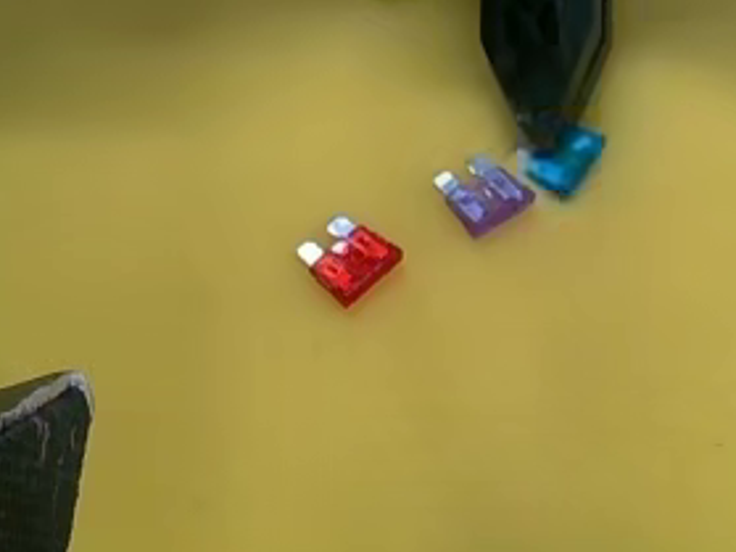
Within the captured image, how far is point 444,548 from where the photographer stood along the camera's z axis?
21.0cm

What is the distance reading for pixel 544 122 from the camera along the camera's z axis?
0.257 metres

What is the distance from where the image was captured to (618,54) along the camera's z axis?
283 mm

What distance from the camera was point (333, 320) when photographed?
0.771 ft

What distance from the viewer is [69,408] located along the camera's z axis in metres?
0.099

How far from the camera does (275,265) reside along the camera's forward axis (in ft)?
0.792

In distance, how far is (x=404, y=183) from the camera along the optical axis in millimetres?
256

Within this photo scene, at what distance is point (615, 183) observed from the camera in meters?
0.262

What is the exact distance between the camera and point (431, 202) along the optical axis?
0.832 feet

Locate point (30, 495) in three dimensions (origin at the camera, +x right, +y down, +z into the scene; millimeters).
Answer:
(-28, 18, 86)
